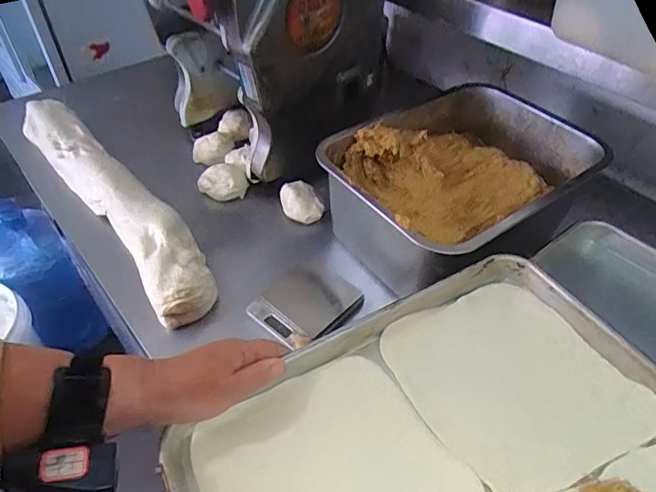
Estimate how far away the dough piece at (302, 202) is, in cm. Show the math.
Edges: (280, 203), (324, 203)
True size ≈ 7.0 cm
Apparent size = 324 - 280 = 44 px
Focal length ≈ 480 px
Depth = focal length * true size / apparent size = 480 * 7.0 / 44 = 76.4 cm
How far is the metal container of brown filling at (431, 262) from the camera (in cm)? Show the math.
Edges: (338, 241), (595, 136)
True size ≈ 41.0 cm
Apparent size = sqrt((595 - 338)^2 + (241 - 136)^2) = 278 px
Depth = focal length * true size / apparent size = 480 * 41.0 / 278 = 70.8 cm
